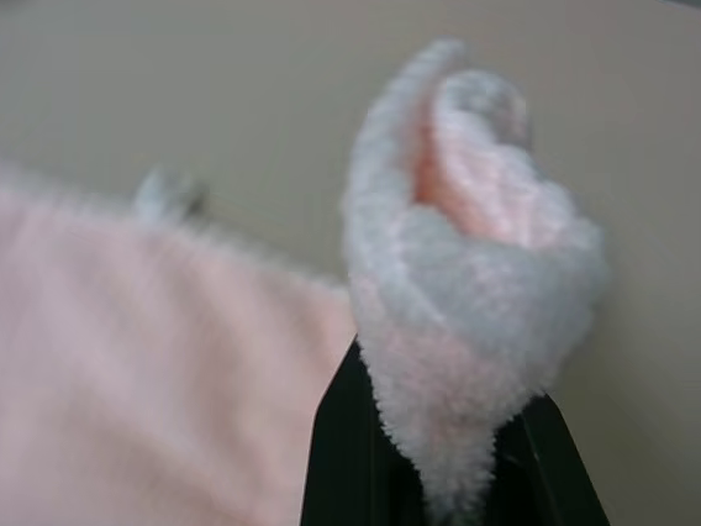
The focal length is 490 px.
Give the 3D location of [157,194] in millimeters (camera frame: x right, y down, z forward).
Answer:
(-85, -30, 215)

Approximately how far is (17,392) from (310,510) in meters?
0.159

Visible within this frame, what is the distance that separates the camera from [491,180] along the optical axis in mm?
71

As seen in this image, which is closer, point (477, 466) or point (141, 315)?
point (477, 466)

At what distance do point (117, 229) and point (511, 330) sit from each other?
7.41 inches

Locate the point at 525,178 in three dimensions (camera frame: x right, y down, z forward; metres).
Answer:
(0.026, -0.012, 0.071)

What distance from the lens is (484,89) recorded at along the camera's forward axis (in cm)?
6.8

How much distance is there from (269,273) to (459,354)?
0.488 ft

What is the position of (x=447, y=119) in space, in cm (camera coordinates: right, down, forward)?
(1.5, -2.3, 7.6)

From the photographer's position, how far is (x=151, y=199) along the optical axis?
21.2cm

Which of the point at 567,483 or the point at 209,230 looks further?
the point at 209,230

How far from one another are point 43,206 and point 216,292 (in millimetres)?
87

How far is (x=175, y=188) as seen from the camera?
22.0 centimetres

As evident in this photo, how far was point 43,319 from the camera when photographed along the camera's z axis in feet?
0.603

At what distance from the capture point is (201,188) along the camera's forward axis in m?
0.224

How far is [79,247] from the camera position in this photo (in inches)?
7.86

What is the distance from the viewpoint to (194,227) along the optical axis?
0.206 meters

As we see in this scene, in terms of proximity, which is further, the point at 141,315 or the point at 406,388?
the point at 141,315

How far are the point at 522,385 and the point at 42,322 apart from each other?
18.4cm

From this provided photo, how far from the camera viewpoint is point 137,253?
7.83 inches
